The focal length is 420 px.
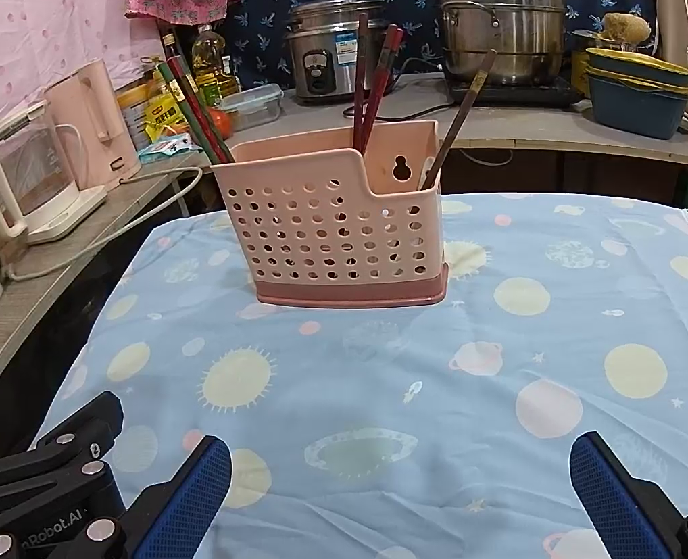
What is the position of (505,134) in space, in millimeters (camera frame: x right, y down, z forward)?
(258, -246, 630)

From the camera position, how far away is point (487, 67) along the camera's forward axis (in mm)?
286

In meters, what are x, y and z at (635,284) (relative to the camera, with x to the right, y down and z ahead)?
(0.274, -0.002, 0.328)

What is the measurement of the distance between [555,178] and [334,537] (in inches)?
30.26

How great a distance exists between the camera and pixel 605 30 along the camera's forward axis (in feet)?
2.358

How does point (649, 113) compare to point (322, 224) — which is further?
point (649, 113)

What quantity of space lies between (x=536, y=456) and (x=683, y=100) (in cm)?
71.0

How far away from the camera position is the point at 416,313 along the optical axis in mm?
353

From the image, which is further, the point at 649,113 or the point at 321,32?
the point at 321,32

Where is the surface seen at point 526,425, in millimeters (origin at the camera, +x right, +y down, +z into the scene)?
(118, 95, 244)

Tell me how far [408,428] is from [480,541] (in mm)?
92

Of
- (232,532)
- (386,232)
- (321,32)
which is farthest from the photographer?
(321,32)

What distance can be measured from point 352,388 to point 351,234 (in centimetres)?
12.2

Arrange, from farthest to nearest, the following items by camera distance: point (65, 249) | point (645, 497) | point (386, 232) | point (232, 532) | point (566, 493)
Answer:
1. point (65, 249)
2. point (386, 232)
3. point (232, 532)
4. point (566, 493)
5. point (645, 497)

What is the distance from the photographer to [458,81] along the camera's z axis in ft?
2.663

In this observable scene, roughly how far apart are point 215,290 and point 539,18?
2.505ft

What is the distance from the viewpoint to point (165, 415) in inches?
12.50

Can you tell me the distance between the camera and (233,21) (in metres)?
1.109

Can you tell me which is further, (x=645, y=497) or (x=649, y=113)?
(x=649, y=113)

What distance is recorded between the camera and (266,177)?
0.325m

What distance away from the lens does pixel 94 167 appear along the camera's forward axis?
0.659 metres

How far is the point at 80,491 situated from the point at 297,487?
0.183 metres

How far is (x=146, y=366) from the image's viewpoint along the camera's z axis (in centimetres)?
37.3
